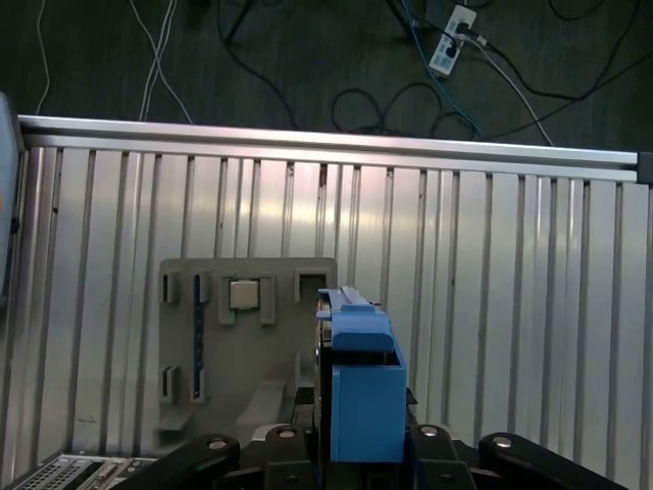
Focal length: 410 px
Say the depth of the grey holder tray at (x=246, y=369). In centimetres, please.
46.8 cm

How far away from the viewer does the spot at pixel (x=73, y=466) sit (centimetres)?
43.5 cm

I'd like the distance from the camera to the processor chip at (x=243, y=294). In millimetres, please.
462 mm

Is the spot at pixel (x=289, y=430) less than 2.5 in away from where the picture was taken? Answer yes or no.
No

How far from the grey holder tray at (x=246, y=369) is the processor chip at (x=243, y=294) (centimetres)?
8.7 cm

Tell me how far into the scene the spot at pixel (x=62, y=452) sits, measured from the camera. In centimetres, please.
46.2 cm

